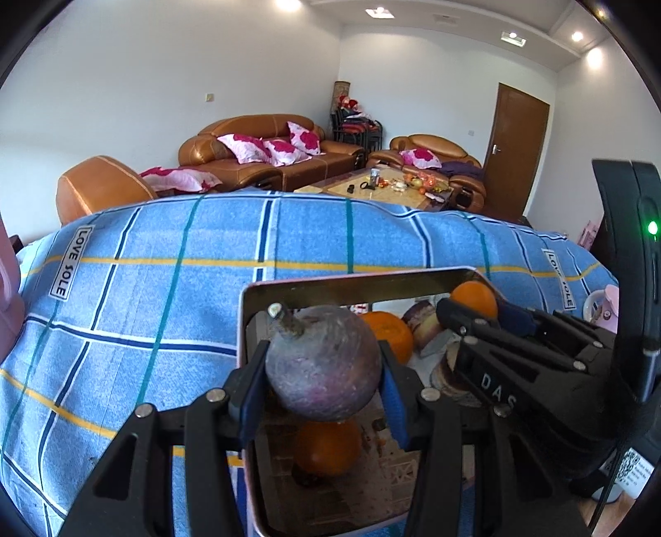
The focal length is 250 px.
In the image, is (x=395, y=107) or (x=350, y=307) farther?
(x=395, y=107)

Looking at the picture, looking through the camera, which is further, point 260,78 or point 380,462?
point 260,78

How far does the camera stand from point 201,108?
1789 millimetres

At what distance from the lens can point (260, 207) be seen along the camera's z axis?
9.13 inches

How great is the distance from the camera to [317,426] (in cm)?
10.7

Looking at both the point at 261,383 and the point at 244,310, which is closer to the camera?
the point at 261,383

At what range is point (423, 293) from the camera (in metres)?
0.21

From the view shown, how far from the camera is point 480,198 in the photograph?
241.5 centimetres

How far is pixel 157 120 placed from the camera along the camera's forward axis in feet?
4.87

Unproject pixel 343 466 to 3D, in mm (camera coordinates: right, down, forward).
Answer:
(10, 87, 97)

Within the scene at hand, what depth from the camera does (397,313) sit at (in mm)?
205

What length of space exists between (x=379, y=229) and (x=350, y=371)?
18.0cm

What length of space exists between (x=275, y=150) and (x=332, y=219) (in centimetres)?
219.4

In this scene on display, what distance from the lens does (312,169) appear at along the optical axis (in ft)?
7.15

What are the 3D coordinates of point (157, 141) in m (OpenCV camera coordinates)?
(-1.438, -1.223, 1.593)

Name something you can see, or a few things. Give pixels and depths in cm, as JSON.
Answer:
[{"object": "metal tin", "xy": [351, 284], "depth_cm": 18.3}, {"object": "stub stalk", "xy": [291, 325], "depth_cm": 8.2}, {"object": "blue checked cloth", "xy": [165, 298], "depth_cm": 18.4}]

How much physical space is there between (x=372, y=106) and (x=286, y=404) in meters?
4.39

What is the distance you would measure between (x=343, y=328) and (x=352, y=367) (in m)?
0.01
